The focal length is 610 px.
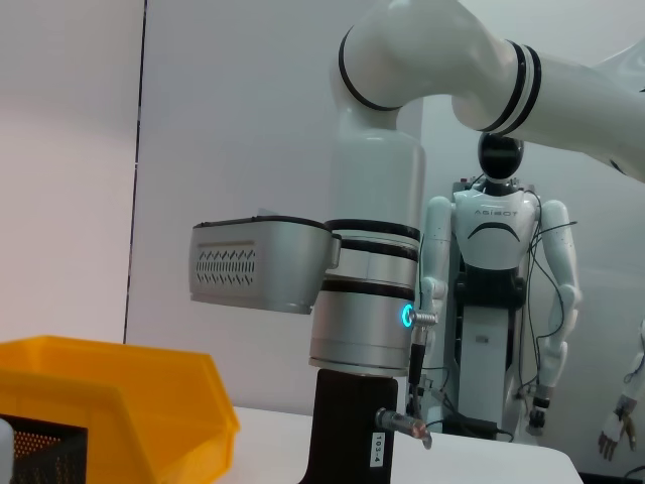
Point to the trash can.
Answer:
(132, 403)

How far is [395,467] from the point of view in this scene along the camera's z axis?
0.64 meters

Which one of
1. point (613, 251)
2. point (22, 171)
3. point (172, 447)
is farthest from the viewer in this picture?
point (613, 251)

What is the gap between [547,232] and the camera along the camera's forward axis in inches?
86.43

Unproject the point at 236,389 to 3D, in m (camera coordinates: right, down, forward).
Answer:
(-0.109, 0.200, 0.844)

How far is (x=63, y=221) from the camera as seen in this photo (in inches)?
28.97

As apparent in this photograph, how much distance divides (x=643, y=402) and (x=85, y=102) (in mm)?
2240

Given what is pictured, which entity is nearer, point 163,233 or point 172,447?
point 172,447

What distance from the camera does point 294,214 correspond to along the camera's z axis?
0.83 meters

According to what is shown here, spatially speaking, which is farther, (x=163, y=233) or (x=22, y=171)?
(x=163, y=233)

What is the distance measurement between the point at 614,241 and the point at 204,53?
2036 mm

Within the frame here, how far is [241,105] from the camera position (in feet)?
2.76

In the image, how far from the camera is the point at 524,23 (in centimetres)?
243.8

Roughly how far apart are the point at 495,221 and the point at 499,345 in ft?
1.66

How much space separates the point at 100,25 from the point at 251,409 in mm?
528

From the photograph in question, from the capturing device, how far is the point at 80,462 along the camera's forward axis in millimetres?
360

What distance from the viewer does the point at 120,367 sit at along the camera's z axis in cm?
57.3

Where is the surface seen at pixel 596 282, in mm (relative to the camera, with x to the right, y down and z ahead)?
(1087, 149, 2401)
